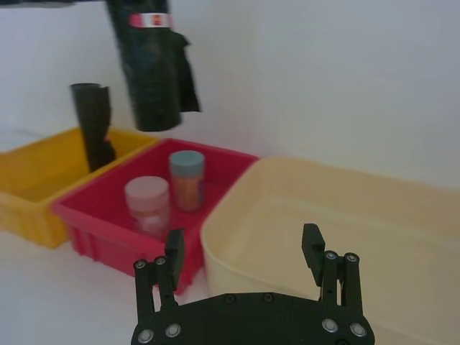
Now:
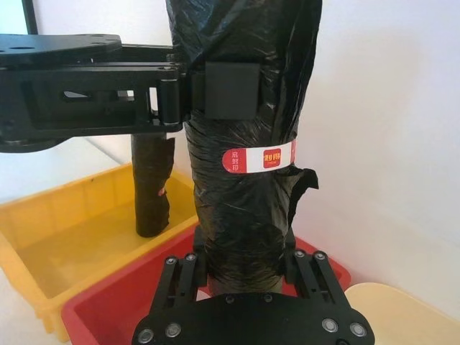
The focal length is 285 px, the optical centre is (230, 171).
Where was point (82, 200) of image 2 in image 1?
[36, 162]
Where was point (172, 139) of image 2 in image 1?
[107, 88]
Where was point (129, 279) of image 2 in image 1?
[97, 188]
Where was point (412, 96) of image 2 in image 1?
[263, 20]
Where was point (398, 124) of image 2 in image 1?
[260, 41]
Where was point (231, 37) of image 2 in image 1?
out of view
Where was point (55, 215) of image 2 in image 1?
[14, 176]
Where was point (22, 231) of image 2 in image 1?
out of view
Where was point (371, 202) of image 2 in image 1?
[259, 102]
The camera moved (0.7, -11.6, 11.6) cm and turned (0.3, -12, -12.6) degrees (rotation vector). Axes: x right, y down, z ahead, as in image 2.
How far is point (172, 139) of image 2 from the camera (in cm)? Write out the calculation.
Match in image 1: (107, 88)
Lens distortion: small
Without the rotation = (107, 88) rotated by (-0.3, 12, 12.6) degrees = (192, 77)
Shift in y = 77 - 139 = -62 px
Pixels from centre = 77 - 171 = -94 px
Depth = (focal length * move down - pixels from centre * move ahead) / shift = (285 * (-11.6) - (-94) * 11.6) / (-62) = (-3306 - (-1090.4)) / (-62) = -2215.6 / (-62) = 35.7 cm
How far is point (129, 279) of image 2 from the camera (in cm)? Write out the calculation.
Match in image 1: (97, 188)
Lens distortion: small
Without the rotation = (97, 188) rotated by (-0.3, 12, 12.6) degrees = (163, 167)
Shift in y = 167 - 279 = -112 px
Pixels from centre = 167 - 171 = -4 px
Depth = (focal length * move down - pixels from centre * move ahead) / shift = (285 * (-11.6) - (-4) * 11.6) / (-112) = (-3306 - (-46.4)) / (-112) = -3259.6 / (-112) = 29.1 cm
